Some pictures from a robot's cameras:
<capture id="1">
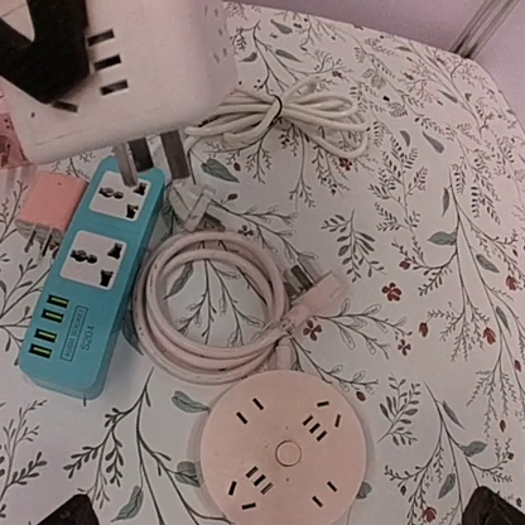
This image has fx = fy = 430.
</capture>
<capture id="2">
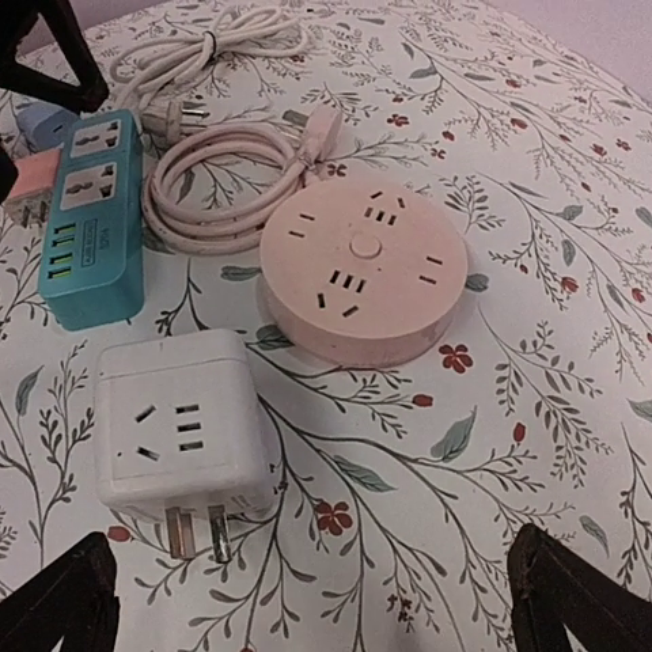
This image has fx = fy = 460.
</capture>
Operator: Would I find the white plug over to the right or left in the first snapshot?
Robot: Left.
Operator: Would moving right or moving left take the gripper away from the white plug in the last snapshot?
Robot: Right.
